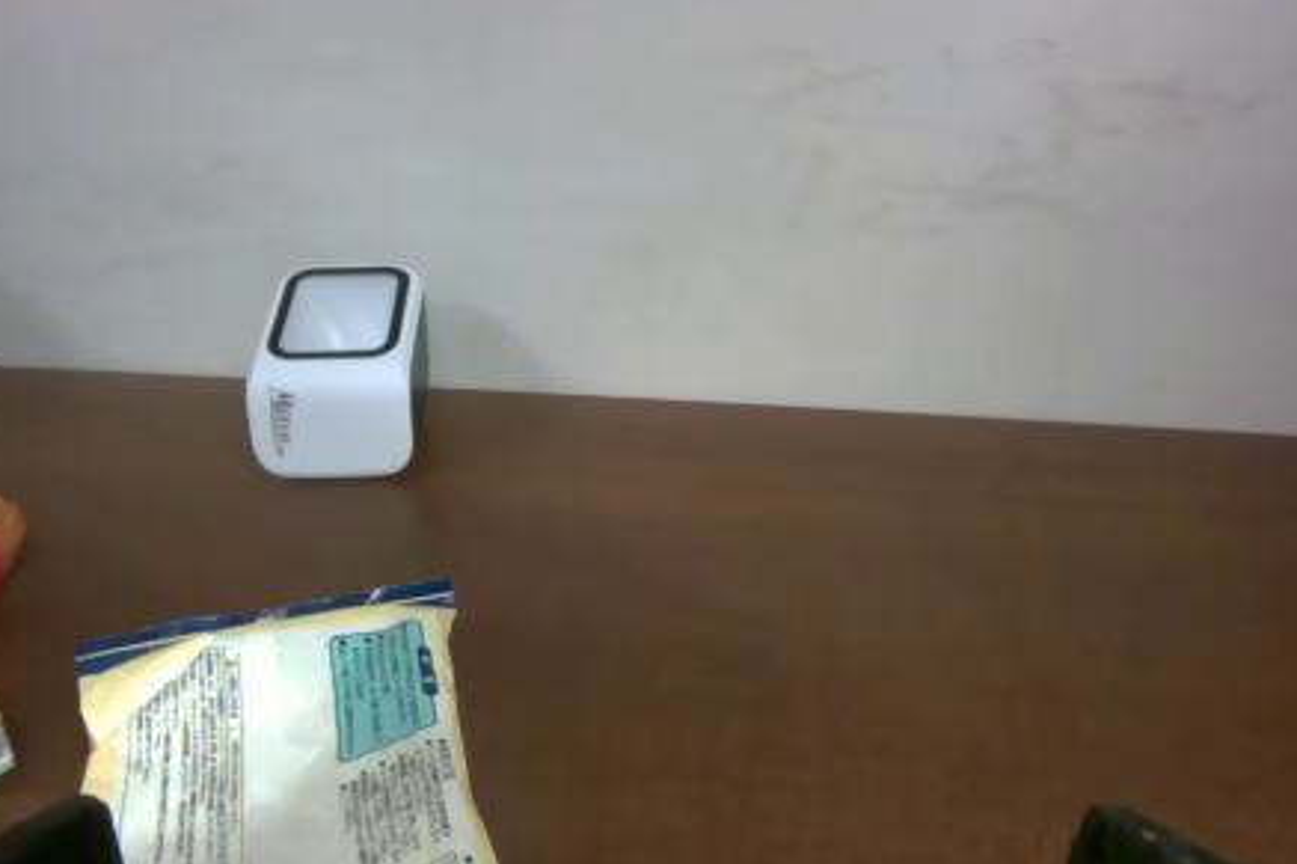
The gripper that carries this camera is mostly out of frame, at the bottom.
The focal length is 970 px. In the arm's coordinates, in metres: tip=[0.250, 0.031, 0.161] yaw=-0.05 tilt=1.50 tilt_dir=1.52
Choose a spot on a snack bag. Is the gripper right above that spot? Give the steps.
Snack bag: at (286, 800)
Spot straight below the gripper: below the image
Error right in the image ~ -0.094 m
Error up in the image ~ 0.144 m
Image right, in the arm's axes = (cos(yaw), sin(yaw)) = (cos(-0.05), sin(-0.05)) = (0.999, -0.050)
Image up, in the arm's axes = (-sin(yaw), cos(yaw)) = (0.050, 0.999)
Move = error right * image right + error up * image up = -0.094 * (0.999, -0.050) + 0.144 * (0.050, 0.999) = (-0.087, 0.149) m
New position = tip + move = (0.250, 0.031) + (-0.087, 0.149) = (0.163, 0.180) m
Distance to move = sqrt((-0.087)**2 + 0.149**2) = 0.173 m
Lined up (within 0.02 m)? 0.173 >= 0.02, so no
